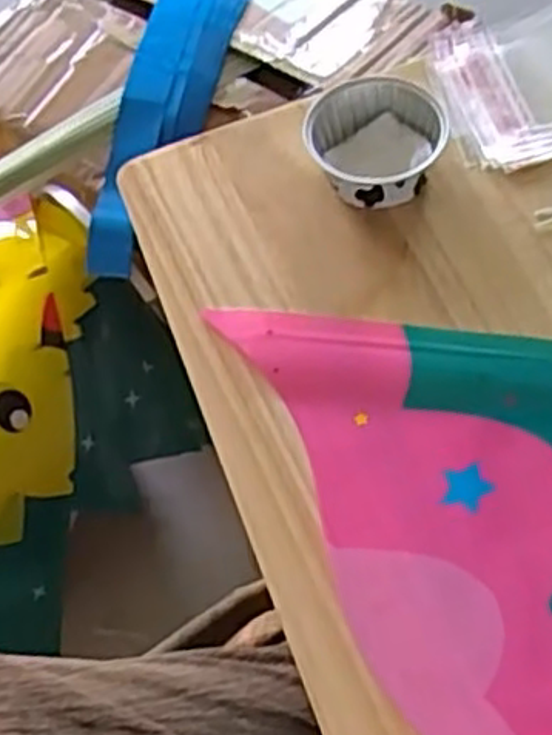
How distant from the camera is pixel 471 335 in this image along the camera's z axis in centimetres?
55.0

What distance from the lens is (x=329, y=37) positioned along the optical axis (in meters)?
0.983

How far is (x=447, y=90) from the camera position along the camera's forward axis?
2.124 ft

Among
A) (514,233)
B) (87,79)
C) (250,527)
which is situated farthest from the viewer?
(87,79)

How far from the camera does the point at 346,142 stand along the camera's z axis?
2.064ft

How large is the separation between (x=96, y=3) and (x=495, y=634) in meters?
0.765

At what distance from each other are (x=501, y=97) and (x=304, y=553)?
33.1 cm

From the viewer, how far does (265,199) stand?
62.7 centimetres

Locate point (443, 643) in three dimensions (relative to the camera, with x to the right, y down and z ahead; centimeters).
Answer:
(8.3, 13.7, 47.4)

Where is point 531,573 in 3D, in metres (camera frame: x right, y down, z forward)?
(0.129, 0.105, 0.484)

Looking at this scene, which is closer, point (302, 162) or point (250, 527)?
point (250, 527)

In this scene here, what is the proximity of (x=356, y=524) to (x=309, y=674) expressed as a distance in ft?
0.264

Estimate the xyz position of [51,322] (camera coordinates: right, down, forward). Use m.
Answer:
(-0.204, -0.040, 0.916)

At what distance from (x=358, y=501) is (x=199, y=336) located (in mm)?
139

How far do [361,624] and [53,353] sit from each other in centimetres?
51.5

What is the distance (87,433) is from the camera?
0.974 m

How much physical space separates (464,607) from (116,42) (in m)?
0.697

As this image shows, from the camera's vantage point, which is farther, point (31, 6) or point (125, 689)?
point (31, 6)

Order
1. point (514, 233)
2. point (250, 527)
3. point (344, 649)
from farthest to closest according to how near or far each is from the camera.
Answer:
point (514, 233)
point (250, 527)
point (344, 649)

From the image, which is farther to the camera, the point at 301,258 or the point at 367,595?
the point at 301,258

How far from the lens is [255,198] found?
0.627 meters

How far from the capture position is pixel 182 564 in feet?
3.569

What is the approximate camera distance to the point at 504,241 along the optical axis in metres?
0.585
